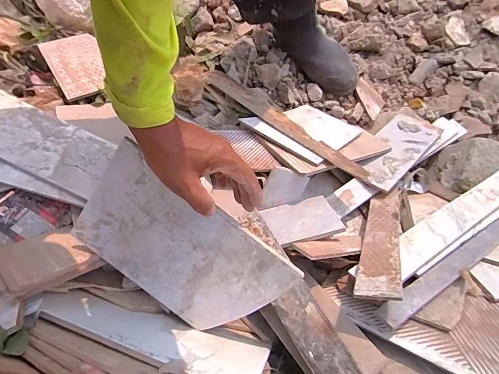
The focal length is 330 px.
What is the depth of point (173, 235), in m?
0.42
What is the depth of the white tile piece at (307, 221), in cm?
54.2
